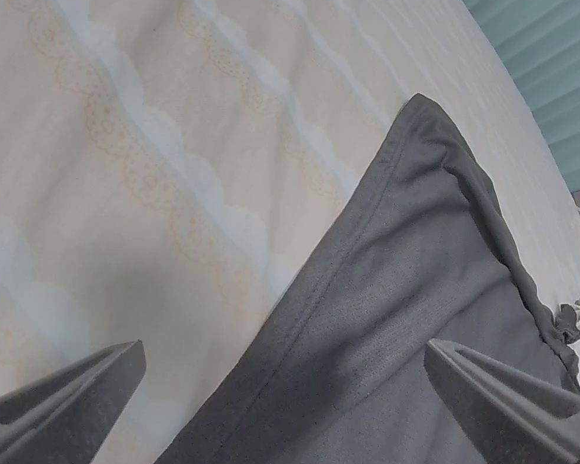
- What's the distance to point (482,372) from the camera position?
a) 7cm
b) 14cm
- a)
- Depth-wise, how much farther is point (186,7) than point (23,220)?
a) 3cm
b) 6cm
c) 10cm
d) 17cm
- b)
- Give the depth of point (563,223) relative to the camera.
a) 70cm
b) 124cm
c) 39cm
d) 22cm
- a)
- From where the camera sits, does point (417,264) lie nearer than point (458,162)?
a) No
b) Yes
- b)
